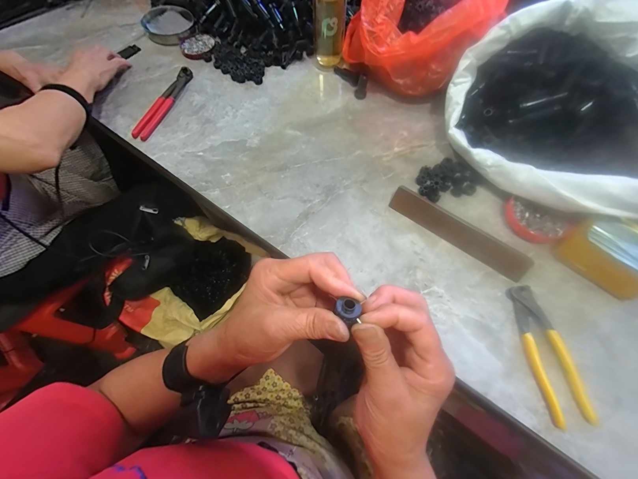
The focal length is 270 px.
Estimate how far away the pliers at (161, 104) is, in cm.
56.7
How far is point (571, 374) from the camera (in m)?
0.349
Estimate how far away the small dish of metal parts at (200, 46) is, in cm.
64.3
